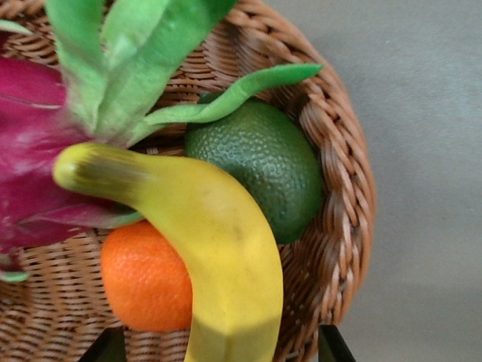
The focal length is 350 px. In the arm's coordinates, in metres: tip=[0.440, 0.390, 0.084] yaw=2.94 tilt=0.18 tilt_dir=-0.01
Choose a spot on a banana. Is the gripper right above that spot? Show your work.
Banana: pixel (225, 290)
Where the gripper would land: (222, 337)
Error right in the image ≈ 0.008 m
Error up in the image ≈ 0.034 m
Image right, in the arm's axes = (cos(yaw), sin(yaw)) = (cos(2.94), sin(2.94)) = (-0.980, 0.200)
Image up, in the arm's axes = (-sin(yaw), cos(yaw)) = (-0.200, -0.980)
Move = error right · image right + error up · image up = 0.008 · (-0.980, 0.200) + 0.034 · (-0.200, -0.980) = (-0.015, -0.032) m
New position = tip + move = (0.440, 0.390) + (-0.015, -0.032) = (0.425, 0.358) m
Distance to move = √((-0.015)² + (-0.032)²) = 0.035 m
Lined up (within 0.02 m)? 0.035 ≥ 0.02, so no
